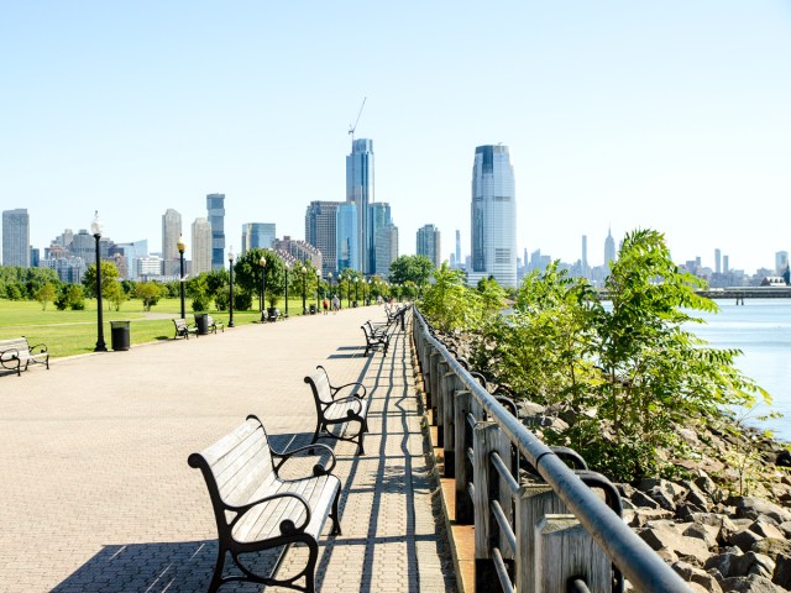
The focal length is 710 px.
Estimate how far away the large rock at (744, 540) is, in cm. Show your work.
Endpoints: (731, 533), (758, 549)
True size ≈ 26.3 cm
Size in pixels = √((758 − 731)² + (549 − 533)²) = 31 px
Depth = focal length × true size / size in pixels = 710 × 26.3 / 31 = 602.4 cm
